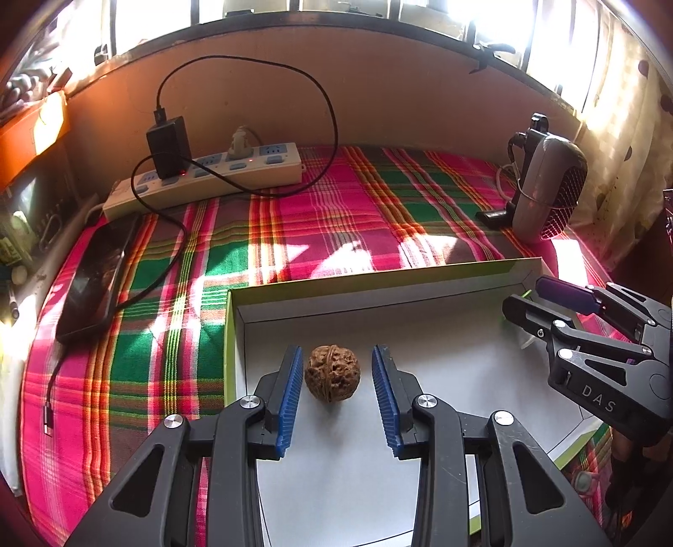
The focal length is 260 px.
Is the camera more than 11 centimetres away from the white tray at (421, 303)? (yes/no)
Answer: Yes.
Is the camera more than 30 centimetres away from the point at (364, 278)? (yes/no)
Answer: No.
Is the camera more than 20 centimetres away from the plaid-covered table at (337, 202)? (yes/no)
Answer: Yes.
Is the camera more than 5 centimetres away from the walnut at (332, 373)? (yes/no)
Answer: Yes.
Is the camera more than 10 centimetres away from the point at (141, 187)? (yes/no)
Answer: Yes.
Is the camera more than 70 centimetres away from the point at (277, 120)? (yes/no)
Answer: No.
